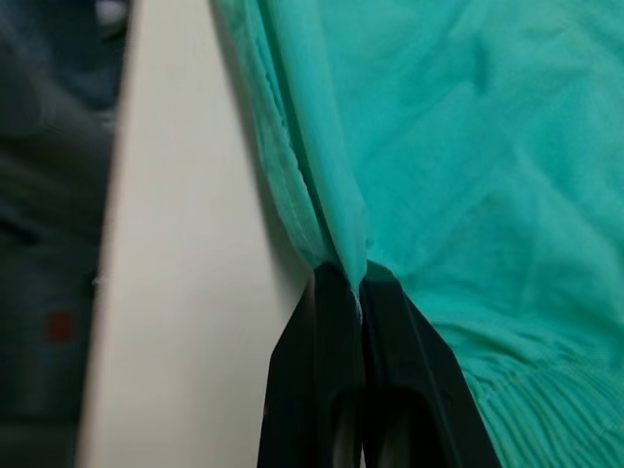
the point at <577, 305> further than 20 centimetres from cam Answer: nope
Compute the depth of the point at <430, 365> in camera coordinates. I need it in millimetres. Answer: 64 millimetres
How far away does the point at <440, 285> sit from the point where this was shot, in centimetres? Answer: 10.7 centimetres
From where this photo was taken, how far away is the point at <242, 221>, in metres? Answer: 0.115 metres
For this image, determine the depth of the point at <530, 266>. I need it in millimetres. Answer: 106 millimetres
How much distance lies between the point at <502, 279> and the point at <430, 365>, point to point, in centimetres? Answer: 5.6 centimetres
